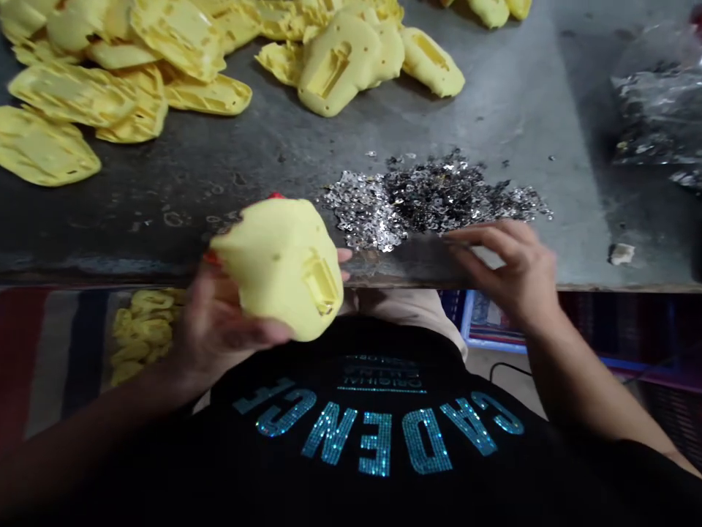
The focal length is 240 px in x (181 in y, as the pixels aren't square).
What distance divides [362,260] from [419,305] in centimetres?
18.8

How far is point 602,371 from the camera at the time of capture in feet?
0.653

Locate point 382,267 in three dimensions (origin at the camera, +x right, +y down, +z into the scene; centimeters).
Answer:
(3.5, 0.6, 25.2)

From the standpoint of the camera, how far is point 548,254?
0.211 meters

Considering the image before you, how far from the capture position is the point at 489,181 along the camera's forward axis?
279mm

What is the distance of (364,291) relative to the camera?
40.1 cm

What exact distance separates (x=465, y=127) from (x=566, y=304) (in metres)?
0.871

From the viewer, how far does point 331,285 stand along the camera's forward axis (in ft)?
0.535

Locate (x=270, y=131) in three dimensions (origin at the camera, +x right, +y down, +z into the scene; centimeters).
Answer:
(-8.9, -19.7, 28.4)

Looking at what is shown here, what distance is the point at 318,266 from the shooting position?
151mm

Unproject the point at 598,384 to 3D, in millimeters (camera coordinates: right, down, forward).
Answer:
(234, 153, 191)

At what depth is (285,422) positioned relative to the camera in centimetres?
14.9

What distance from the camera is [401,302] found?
14.86 inches

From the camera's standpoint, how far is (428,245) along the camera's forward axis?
261 mm
